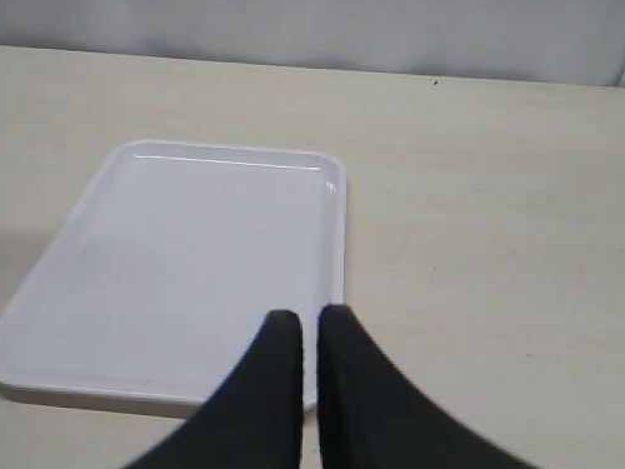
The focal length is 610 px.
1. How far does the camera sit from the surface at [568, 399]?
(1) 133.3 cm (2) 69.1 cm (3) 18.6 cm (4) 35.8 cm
(4) 35.8 cm
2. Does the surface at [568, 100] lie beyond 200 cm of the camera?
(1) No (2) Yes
(1) No
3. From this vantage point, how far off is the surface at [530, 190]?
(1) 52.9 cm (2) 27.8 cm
(1) 52.9 cm
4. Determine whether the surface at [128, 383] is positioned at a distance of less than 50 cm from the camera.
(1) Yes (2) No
(1) Yes
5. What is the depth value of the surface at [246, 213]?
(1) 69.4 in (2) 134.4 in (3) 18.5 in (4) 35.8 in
(3) 18.5 in
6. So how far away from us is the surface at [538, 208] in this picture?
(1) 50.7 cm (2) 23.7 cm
(1) 50.7 cm
